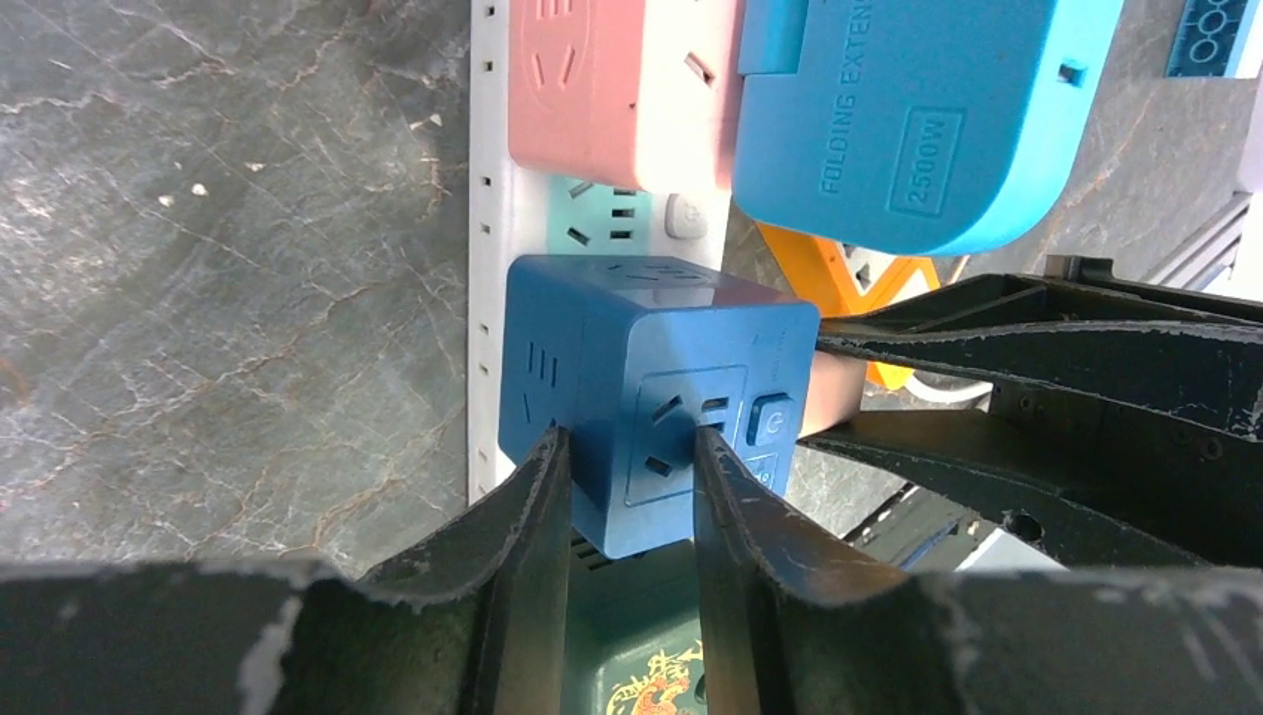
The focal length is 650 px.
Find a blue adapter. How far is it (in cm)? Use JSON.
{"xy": [656, 346], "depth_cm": 13.2}
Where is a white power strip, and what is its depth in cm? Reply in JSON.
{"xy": [507, 186], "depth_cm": 16.4}
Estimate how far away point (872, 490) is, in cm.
37.7
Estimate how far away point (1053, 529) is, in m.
0.167
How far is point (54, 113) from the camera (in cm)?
13.5
